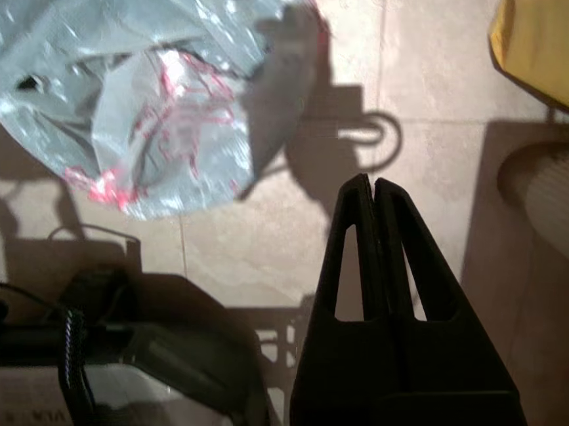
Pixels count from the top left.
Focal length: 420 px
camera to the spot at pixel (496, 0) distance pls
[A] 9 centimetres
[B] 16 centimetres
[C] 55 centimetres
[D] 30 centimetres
C
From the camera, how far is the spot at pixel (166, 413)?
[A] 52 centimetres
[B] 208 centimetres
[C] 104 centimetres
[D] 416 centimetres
A
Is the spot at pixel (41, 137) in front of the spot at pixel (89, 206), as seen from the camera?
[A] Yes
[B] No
A
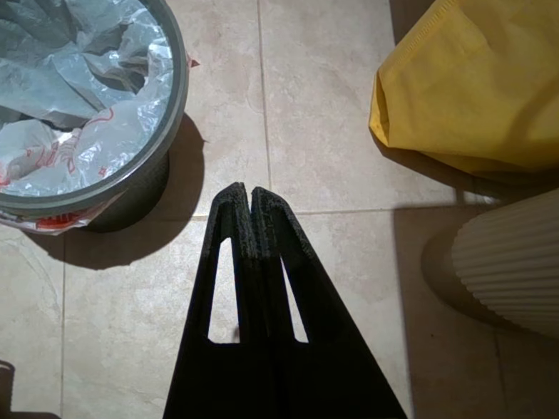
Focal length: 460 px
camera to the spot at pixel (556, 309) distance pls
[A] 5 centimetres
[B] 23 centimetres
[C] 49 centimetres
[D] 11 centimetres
C
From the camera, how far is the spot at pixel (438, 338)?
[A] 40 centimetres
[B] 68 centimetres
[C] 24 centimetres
B
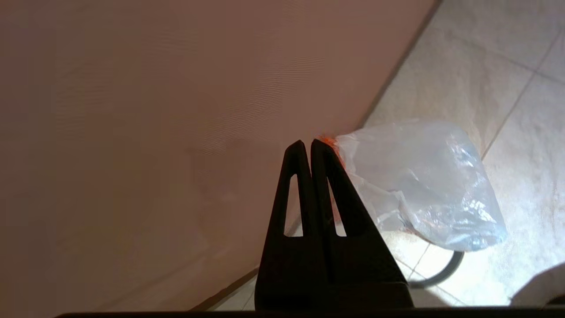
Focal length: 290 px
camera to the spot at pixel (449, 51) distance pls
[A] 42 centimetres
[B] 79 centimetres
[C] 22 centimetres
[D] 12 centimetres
B
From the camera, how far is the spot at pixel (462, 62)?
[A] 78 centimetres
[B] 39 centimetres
A
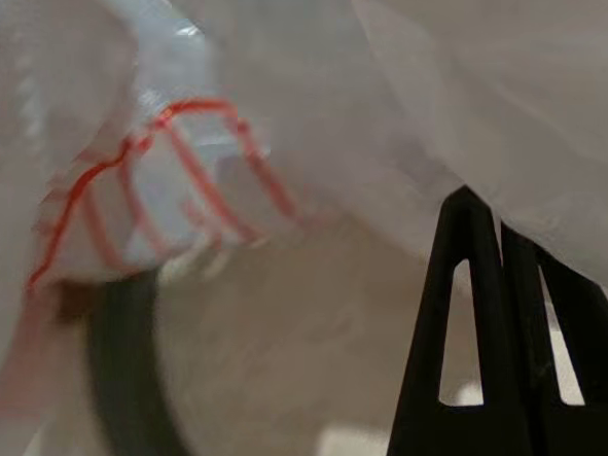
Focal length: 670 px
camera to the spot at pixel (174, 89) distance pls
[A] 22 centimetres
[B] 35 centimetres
A
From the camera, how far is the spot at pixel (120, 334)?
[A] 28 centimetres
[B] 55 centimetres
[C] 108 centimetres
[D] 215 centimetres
A
